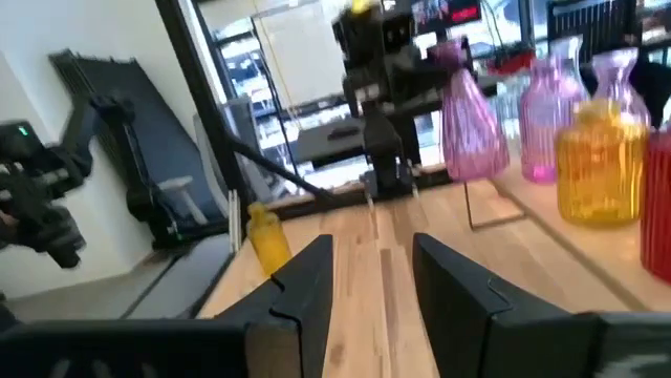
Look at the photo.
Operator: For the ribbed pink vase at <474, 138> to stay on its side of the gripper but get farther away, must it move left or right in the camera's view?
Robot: right
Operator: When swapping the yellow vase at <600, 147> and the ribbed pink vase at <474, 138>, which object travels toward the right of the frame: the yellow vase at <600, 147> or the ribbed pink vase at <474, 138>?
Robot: the ribbed pink vase
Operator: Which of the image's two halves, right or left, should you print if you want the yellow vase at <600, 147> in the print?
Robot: right
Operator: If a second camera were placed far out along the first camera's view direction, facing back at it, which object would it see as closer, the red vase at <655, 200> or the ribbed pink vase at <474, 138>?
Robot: the ribbed pink vase
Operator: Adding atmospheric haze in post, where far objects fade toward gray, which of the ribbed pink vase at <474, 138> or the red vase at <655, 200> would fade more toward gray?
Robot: the ribbed pink vase
